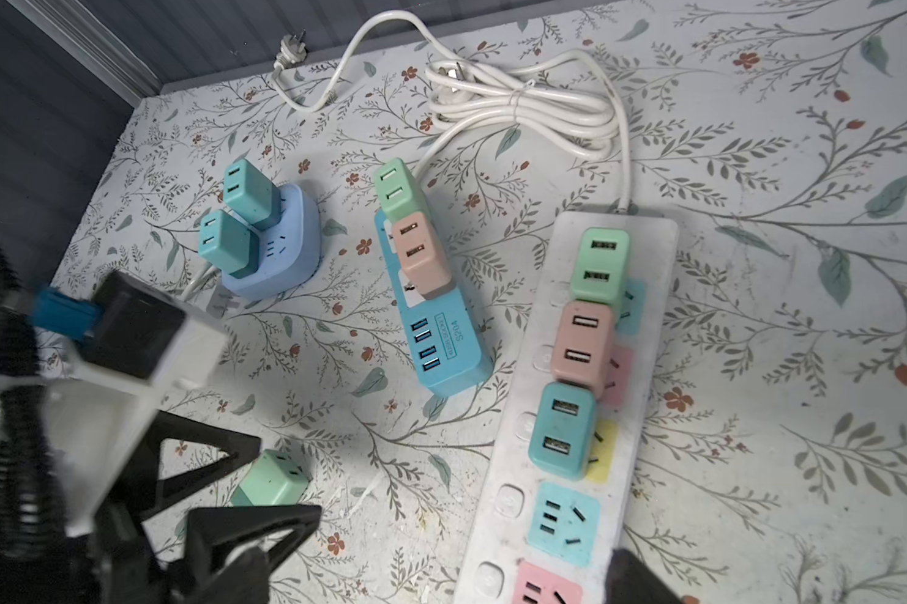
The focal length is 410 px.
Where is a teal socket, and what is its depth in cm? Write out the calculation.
Position in the image: (558, 448)
Endpoints: (553, 473), (574, 386)
Apparent span = sqrt((574 - 553)^2 + (473 - 386)^2) = 89 px
Real span ≈ 4.1 cm
Depth = focal length * real span / apparent span = 410 * 4.1 / 89 = 18.9 cm
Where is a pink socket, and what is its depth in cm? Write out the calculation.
Position in the image: (582, 346)
Endpoints: (577, 385), (596, 303)
Apparent span = sqrt((596 - 577)^2 + (385 - 303)^2) = 84 px
Real span ≈ 4.2 cm
Depth = focal length * real span / apparent span = 410 * 4.2 / 84 = 20.5 cm
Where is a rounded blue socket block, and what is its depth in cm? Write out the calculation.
Position in the image: (289, 242)
Endpoints: (248, 300), (315, 203)
Apparent span = sqrt((315 - 248)^2 + (300 - 203)^2) = 118 px
Real span ≈ 10.9 cm
Depth = focal length * real span / apparent span = 410 * 10.9 / 118 = 37.9 cm
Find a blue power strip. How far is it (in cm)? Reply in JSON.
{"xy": [452, 362], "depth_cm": 28.3}
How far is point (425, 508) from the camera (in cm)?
28.9
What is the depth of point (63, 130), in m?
0.606
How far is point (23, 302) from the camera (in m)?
0.143
